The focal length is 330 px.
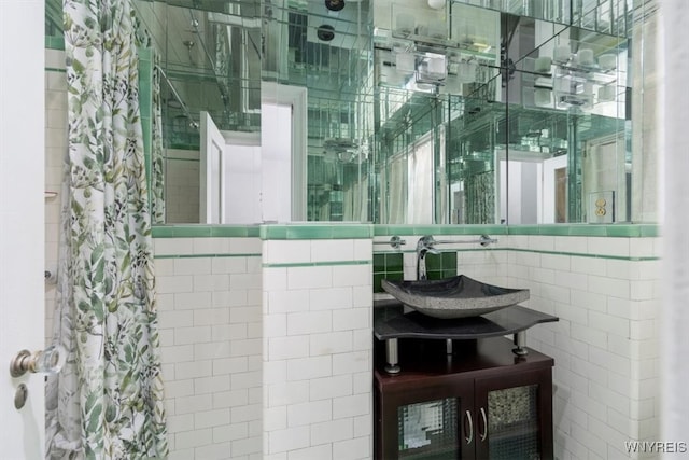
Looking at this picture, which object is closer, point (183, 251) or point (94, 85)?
point (94, 85)

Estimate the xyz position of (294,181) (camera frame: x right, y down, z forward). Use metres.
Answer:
(-0.20, -0.19, 1.32)

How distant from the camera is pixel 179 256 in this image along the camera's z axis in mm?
1615

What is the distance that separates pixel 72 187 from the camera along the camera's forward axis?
1295mm

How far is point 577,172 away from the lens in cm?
178

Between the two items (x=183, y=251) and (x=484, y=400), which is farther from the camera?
(x=183, y=251)

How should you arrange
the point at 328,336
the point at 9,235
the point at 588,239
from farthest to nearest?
the point at 588,239, the point at 328,336, the point at 9,235

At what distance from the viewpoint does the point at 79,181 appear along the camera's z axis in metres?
1.29

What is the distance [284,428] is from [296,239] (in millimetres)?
705

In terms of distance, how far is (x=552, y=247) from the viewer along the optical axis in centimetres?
172

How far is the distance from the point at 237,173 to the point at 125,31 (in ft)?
2.45

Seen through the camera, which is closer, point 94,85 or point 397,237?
point 94,85

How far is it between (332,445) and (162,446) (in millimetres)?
832

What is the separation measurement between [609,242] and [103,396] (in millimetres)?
2196

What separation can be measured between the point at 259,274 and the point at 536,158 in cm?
171

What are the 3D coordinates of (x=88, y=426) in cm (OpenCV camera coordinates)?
(-97, 75, 126)

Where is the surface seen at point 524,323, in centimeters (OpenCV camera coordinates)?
(80, 41, 146)

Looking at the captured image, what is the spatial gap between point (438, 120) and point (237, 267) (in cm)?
140

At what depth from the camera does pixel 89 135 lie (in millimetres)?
1293

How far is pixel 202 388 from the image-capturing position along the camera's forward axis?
5.35ft

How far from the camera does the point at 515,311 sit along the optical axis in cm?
167

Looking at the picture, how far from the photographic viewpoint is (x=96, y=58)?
4.27 feet

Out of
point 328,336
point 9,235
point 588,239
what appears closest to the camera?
point 9,235
